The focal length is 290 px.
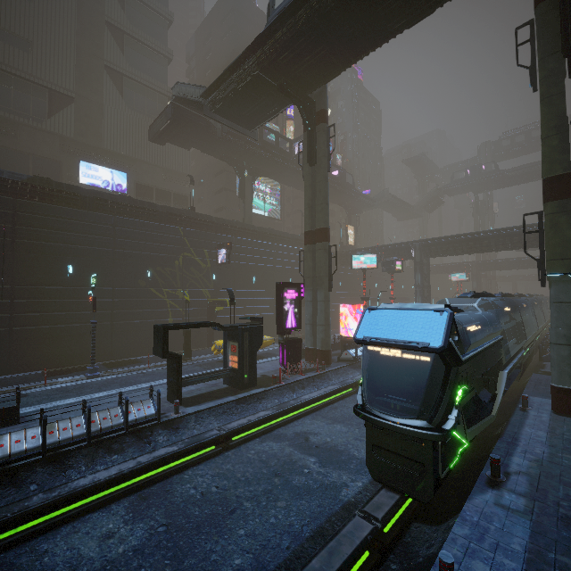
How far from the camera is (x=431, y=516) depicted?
306 inches

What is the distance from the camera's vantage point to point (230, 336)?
53.8 ft

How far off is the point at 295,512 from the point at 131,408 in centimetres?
751

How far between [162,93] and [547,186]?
48.7 meters

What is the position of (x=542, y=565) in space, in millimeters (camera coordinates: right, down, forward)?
(4812, 5247, 5355)

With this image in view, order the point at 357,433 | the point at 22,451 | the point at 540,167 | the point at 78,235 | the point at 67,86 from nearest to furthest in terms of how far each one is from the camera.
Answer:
the point at 22,451 < the point at 357,433 < the point at 78,235 < the point at 67,86 < the point at 540,167

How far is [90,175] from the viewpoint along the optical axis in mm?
35312

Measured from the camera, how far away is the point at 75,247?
21766 mm

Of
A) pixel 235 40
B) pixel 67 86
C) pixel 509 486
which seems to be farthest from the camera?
pixel 235 40

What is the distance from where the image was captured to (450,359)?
7.43 metres

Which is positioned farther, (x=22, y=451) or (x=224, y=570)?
(x=22, y=451)

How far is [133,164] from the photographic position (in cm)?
4044

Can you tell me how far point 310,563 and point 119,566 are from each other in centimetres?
442

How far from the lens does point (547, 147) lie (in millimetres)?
12523

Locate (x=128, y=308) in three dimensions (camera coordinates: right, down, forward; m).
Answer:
(-13.30, 1.93, 24.25)

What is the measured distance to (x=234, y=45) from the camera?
46312 millimetres

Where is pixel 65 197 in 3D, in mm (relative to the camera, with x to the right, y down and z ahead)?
(-17019, -6801, 22094)

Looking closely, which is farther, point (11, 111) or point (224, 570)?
point (11, 111)

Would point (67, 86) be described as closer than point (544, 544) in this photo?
No

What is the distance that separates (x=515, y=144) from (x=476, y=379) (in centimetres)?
8918

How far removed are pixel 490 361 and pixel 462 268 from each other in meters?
57.6

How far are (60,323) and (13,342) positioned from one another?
269 centimetres

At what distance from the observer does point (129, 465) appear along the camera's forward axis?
9258 mm
